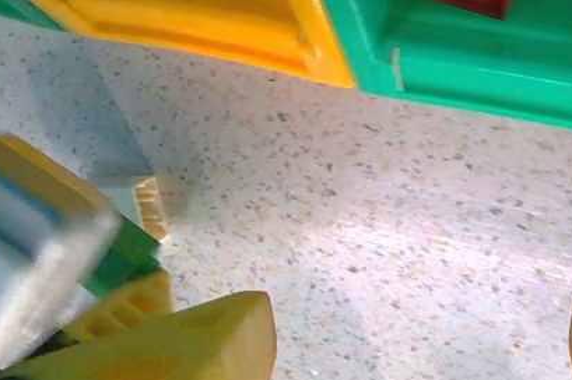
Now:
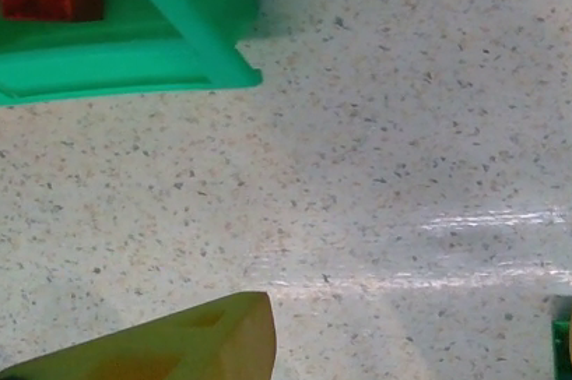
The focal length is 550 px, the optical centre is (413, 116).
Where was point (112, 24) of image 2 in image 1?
[522, 27]
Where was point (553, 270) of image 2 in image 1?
out of view
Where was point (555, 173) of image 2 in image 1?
out of view
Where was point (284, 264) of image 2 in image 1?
out of view
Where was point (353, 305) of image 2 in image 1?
out of view
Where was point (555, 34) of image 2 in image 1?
out of view
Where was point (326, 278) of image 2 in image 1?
out of view
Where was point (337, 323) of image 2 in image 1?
out of view
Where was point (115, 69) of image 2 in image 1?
out of view
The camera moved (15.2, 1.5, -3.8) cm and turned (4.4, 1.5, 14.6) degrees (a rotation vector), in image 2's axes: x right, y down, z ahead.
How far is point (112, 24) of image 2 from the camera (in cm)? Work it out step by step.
Match in image 1: (522, 27)
Lens distortion: small
Without the rotation = (522, 27) rotated by (-4.4, -1.5, -14.6) degrees = (486, 47)
Shift in x = 486 - 112 = 374 px
Pixels from centre = 486 - 413 = 73 px
Depth = (focal length * move right - pixels from centre * move ahead) / shift = (550 * 15.2 - 73 * (-3.8)) / 374 = (8360 - (-277.4)) / 374 = 8637.4 / 374 = 23.1 cm
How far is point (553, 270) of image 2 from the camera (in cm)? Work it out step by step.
Match in image 1: out of view, so can't triangulate
Estimated depth ≈ 22.8 cm
